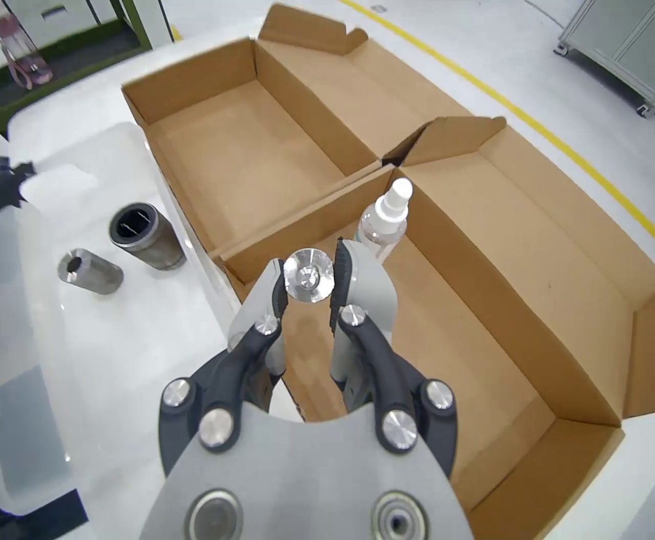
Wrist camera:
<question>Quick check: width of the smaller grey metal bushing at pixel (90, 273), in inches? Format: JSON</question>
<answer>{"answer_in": 1.5}</answer>
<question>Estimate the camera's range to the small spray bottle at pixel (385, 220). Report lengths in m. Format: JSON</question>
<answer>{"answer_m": 0.187}</answer>
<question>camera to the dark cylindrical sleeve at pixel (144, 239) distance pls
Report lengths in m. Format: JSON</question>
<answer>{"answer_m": 0.230}</answer>
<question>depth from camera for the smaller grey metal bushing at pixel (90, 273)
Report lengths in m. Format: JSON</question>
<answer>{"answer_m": 0.244}</answer>
